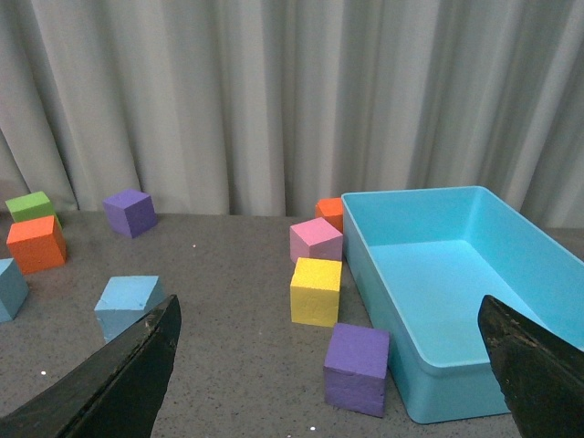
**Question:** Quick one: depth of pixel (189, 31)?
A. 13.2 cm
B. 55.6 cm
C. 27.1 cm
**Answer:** B.

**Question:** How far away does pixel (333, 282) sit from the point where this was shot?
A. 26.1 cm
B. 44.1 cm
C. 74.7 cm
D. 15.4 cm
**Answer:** B.

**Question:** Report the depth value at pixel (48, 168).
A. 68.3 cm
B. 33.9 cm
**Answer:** A.

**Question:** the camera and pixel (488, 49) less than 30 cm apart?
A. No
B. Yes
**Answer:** A.

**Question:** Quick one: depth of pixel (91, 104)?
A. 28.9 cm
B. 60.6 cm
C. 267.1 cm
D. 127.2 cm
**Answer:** B.

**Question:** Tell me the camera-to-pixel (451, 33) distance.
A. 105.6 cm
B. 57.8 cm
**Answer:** B.

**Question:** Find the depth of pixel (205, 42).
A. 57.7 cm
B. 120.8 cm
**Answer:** A.

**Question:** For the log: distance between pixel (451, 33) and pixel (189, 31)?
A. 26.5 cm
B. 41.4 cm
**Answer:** B.

